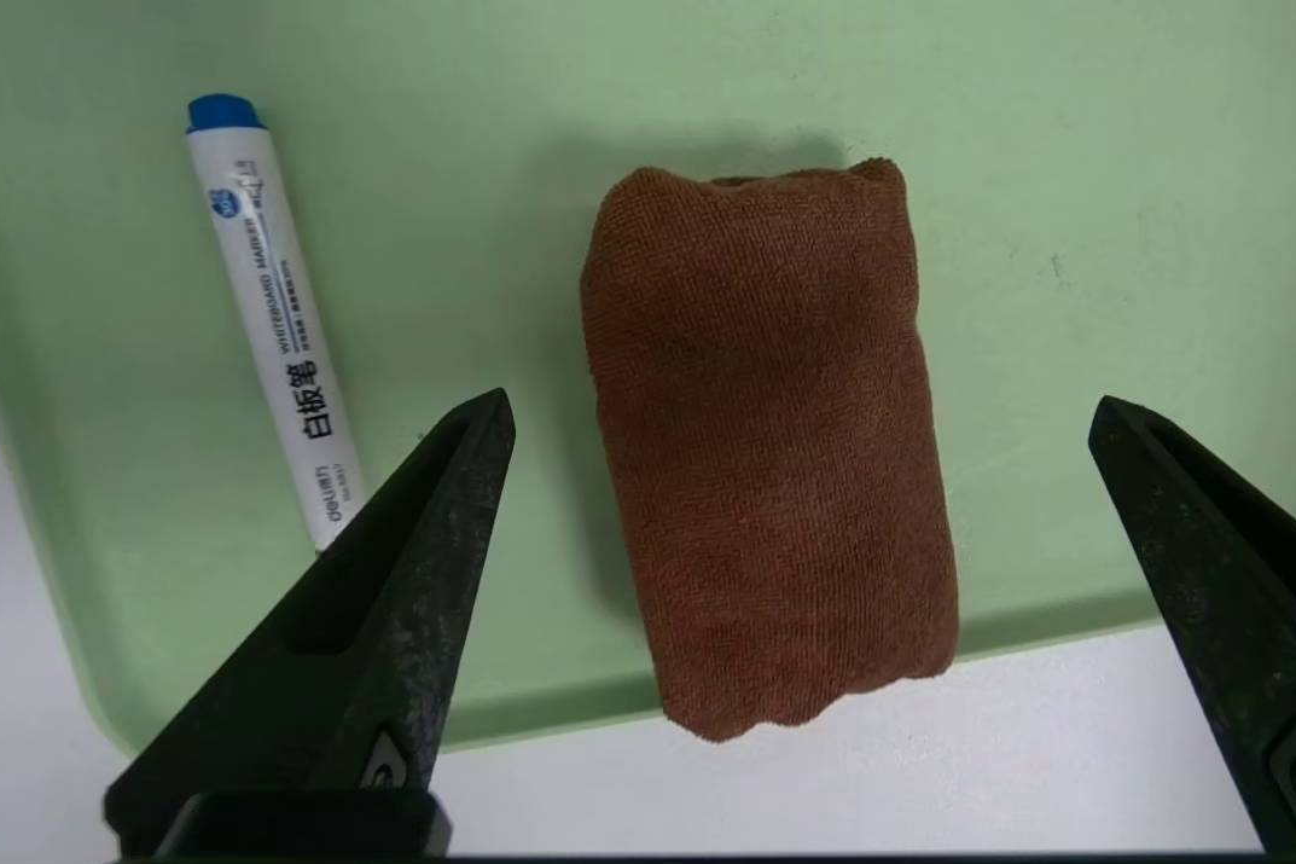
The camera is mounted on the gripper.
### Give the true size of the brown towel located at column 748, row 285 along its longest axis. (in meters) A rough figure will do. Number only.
0.13

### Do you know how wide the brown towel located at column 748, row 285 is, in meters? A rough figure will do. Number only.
0.08

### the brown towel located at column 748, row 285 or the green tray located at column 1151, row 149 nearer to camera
brown towel

